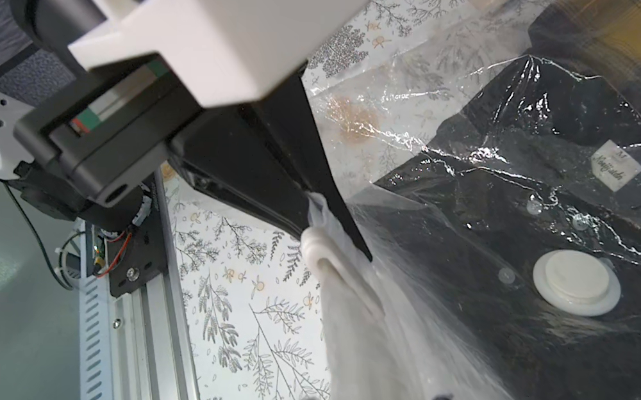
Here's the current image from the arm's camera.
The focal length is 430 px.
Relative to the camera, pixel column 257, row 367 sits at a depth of 40 centimeters.
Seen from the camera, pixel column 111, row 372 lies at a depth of 48 centimeters.
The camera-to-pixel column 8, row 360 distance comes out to 55 centimeters.
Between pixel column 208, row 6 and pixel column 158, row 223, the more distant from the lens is pixel column 158, row 223.
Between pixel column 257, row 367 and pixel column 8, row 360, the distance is 34 centimeters.
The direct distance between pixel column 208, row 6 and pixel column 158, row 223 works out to 49 centimeters.
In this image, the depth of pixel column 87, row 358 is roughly 50 centimeters.
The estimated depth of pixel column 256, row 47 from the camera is 8 centimeters.
